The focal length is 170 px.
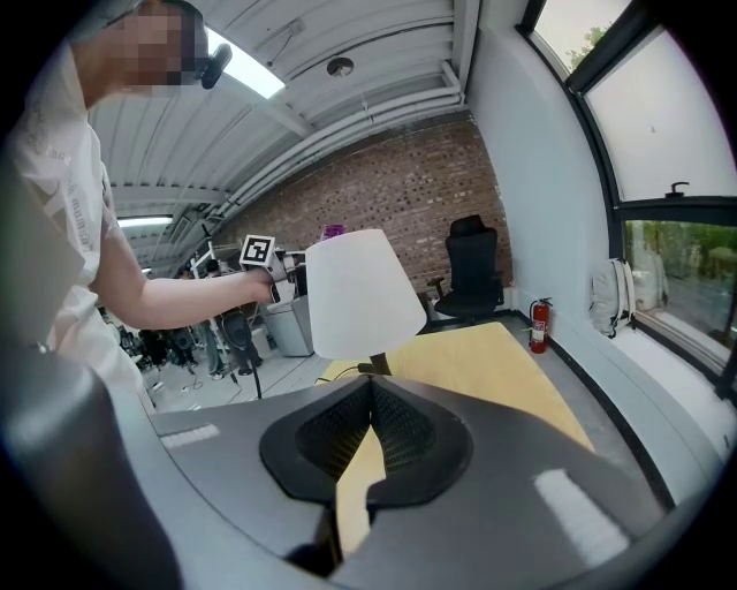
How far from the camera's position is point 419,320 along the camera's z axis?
25.3cm

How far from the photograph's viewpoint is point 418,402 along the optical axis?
70 millimetres

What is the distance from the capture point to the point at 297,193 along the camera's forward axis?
218.1 centimetres

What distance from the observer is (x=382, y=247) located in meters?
0.253

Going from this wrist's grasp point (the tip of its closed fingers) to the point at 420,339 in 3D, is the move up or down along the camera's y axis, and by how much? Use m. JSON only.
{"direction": "down", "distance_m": 0.125}

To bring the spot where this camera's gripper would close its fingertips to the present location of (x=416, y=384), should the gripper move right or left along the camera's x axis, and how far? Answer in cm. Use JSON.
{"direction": "right", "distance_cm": 3.1}

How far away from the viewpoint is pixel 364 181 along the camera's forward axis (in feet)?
6.290

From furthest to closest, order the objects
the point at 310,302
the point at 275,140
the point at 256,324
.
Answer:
the point at 256,324 → the point at 275,140 → the point at 310,302

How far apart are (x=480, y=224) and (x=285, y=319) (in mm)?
2380

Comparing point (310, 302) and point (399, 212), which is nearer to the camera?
point (310, 302)

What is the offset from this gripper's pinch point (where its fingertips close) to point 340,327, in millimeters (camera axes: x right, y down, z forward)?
(-36, -1, 123)

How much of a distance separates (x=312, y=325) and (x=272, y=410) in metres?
0.203

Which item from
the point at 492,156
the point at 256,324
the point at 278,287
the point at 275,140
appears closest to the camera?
the point at 278,287

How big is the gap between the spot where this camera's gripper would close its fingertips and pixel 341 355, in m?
0.133

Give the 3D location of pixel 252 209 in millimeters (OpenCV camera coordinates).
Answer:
(-2032, -1367, 2464)

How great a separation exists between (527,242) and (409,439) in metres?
1.956

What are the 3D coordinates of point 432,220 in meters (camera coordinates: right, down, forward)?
(0.679, -0.778, 1.834)

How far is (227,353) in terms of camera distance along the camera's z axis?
109.74 inches

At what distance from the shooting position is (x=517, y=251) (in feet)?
4.984

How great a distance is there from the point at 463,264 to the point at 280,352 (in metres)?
2.545

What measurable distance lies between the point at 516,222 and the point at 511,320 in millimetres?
1064

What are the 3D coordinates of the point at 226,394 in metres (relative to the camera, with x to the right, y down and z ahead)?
(-1.812, 1.307, 1.584)

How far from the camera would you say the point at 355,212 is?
2.050m

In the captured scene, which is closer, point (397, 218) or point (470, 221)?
point (470, 221)

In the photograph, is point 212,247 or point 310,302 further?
point 212,247

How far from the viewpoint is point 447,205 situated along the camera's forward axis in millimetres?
1742

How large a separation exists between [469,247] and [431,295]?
2.498ft
